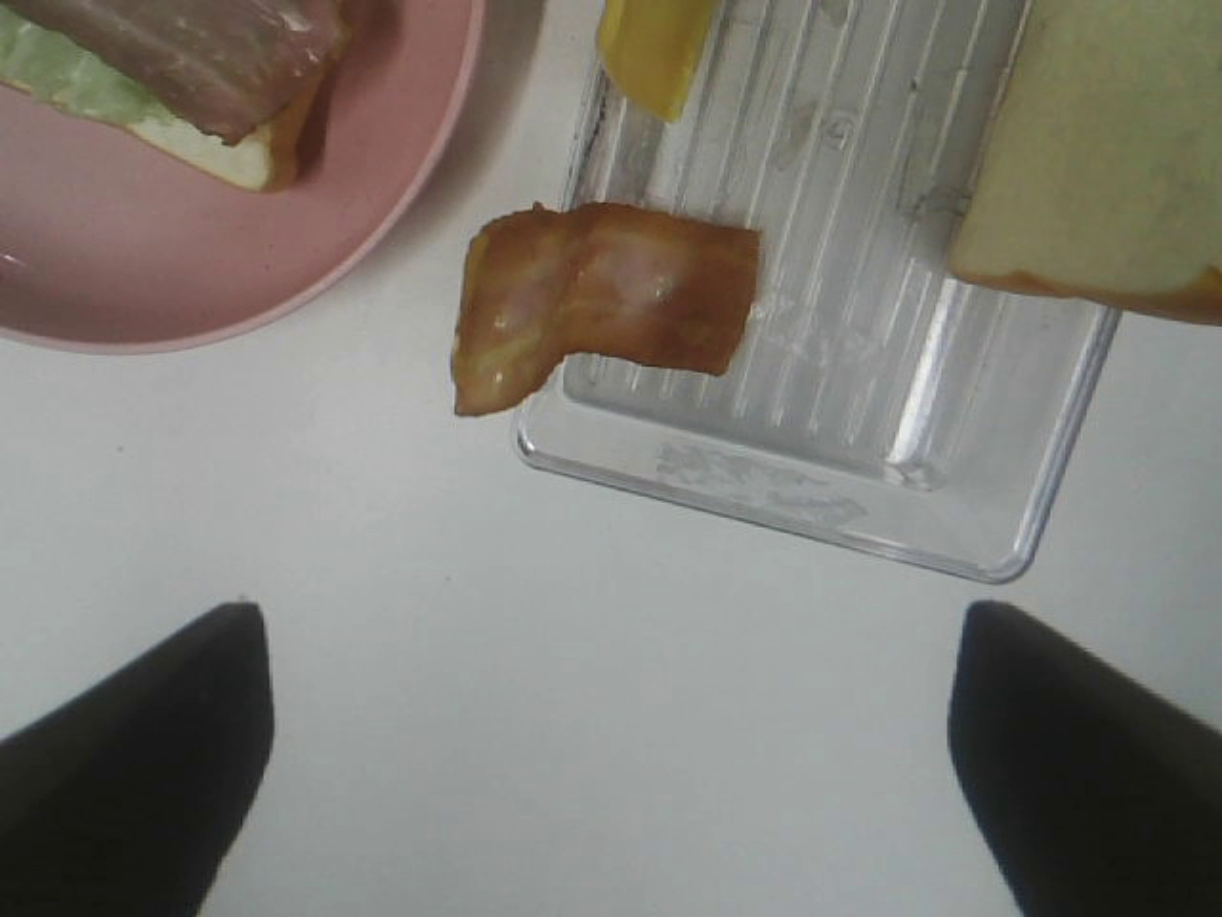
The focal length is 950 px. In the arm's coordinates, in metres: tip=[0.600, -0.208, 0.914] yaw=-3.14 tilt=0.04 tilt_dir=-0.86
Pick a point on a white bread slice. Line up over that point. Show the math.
White bread slice: at (1096, 201)
Going straight down, the gripper lands at: (615, 351)
Gap right in the image ≈ 0.100 m
Gap up in the image ≈ 0.048 m
Image right, in the arm's axes = (cos(yaw), sin(yaw)) = (cos(-3.14), sin(-3.14)) = (-1.000, -0.002)
Image up, in the arm's axes = (-sin(yaw), cos(yaw)) = (0.002, -1.000)
Move = gap right · image right + gap up · image up = 0.100 · (-1.000, -0.002) + 0.048 · (0.002, -1.000) = (-0.100, -0.048) m
Goal = tip + move = (0.600, -0.208) + (-0.100, -0.048) = (0.500, -0.256) m
Distance to move = √((-0.100)² + (-0.048)²) = 0.111 m
Lined up already (within 0.02 m)? 0.111 ≥ 0.02, so no
